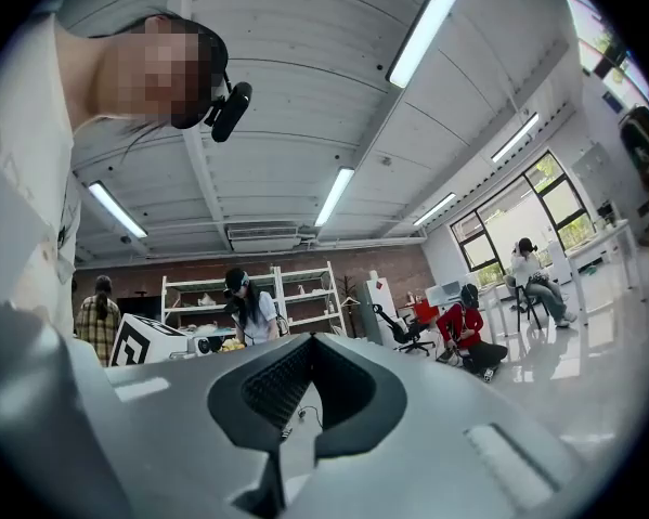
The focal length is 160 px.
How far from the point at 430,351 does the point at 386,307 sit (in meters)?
1.180

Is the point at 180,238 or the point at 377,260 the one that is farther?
the point at 377,260

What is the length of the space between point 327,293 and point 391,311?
1.412 meters

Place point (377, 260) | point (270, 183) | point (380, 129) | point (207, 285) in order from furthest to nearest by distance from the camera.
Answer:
point (377, 260)
point (207, 285)
point (270, 183)
point (380, 129)

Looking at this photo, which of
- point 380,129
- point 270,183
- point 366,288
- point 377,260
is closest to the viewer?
point 380,129

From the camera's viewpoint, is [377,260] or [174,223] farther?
[377,260]

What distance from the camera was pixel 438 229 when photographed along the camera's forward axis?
4582mm

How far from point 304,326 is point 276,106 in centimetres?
339.2

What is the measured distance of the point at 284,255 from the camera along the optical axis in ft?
11.911

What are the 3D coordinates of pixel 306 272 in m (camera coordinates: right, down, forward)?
(-0.336, 0.239, 2.984)

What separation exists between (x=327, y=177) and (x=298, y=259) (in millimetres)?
1988

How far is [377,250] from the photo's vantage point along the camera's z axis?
451.9 centimetres

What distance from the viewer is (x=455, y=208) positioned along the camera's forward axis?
12.698 ft

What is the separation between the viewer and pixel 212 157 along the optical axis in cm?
146.4

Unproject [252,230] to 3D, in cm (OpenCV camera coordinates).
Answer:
(-125.9, -51.4, 271.9)

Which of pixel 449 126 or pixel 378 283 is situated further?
pixel 378 283

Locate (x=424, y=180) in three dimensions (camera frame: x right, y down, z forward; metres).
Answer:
(1.921, -1.492, 2.704)

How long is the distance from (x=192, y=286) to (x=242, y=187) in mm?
1900

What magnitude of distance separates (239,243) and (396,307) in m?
3.912

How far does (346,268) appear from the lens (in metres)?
3.997

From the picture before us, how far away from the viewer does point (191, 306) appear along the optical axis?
2433 millimetres

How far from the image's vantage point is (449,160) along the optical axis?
2245 millimetres

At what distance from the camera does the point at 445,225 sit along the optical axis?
14.188 feet
